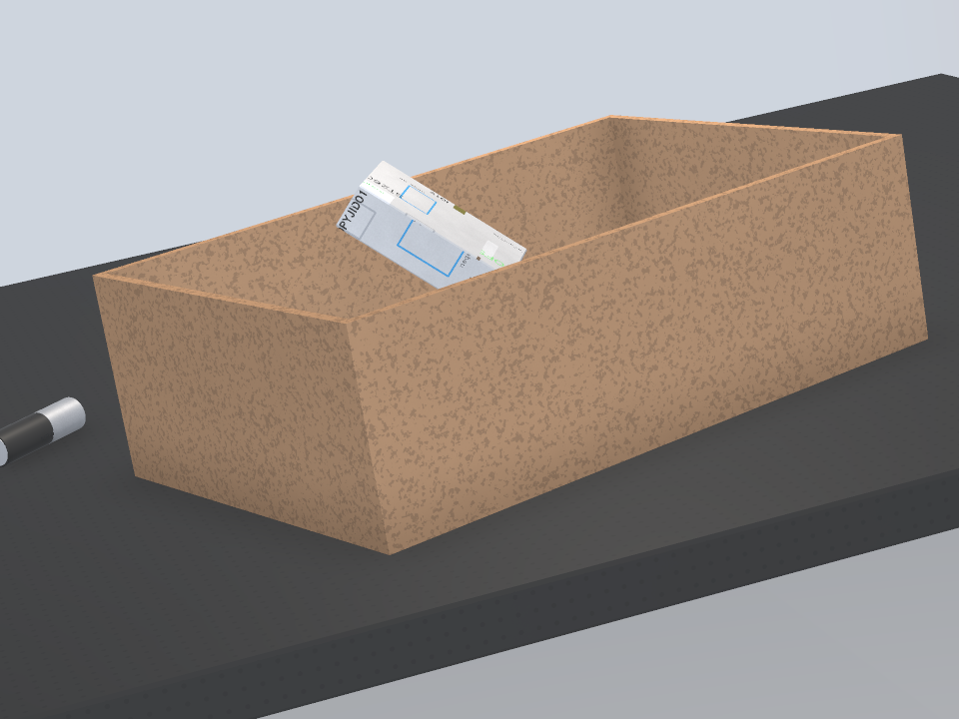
1. I'd like the distance from the camera to the spot at <283, 427>.
1.37 m
2. I'd like the distance from the camera to the box near <424, 230>.
1.45 m
3. I'd like the distance from the camera to the spot at <807, 350>.
1.47 m
